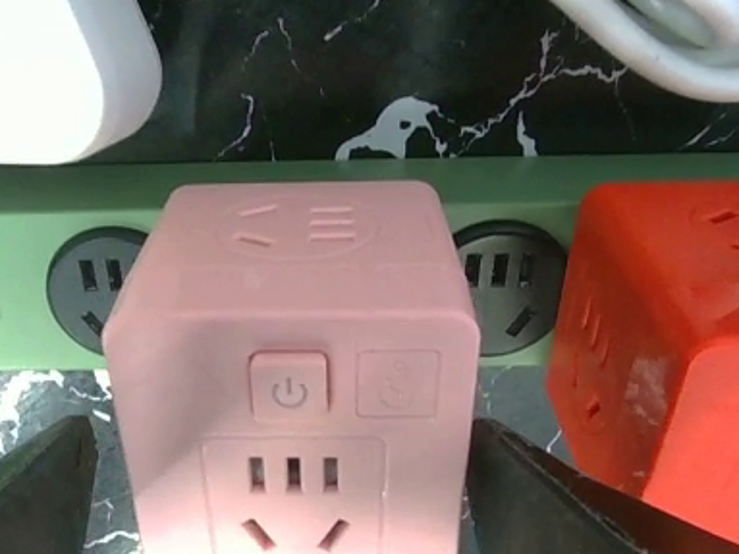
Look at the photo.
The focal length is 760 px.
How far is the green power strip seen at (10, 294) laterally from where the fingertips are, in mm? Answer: Roughly 66 mm left for the green power strip seen at (10, 294).
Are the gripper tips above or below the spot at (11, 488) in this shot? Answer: In the shot, the gripper tips are above the spot at (11, 488).
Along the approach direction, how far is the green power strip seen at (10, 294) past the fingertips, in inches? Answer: About 1.8 in, forward only.
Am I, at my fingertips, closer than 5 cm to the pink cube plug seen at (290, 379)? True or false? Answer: true
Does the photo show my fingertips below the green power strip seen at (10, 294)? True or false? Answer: True.
